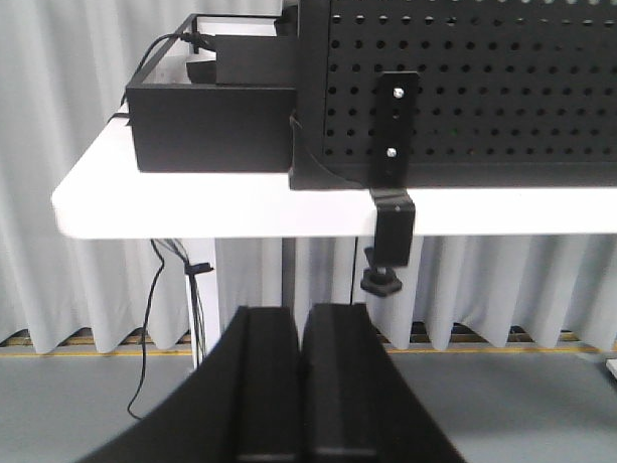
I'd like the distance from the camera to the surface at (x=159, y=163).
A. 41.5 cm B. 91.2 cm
A. 41.5 cm
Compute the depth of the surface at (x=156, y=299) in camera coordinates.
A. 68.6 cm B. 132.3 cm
B. 132.3 cm
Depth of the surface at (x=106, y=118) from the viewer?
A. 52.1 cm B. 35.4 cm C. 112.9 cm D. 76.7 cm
C. 112.9 cm
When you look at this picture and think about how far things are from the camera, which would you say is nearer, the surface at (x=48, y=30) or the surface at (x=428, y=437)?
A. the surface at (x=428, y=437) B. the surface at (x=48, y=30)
A. the surface at (x=428, y=437)
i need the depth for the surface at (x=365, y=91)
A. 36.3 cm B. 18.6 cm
A. 36.3 cm
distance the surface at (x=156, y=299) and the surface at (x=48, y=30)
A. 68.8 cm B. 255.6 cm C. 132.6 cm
A. 68.8 cm
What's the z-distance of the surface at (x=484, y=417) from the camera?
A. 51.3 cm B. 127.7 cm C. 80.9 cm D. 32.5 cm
B. 127.7 cm
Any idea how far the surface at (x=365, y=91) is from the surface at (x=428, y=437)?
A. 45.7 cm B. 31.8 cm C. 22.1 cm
B. 31.8 cm
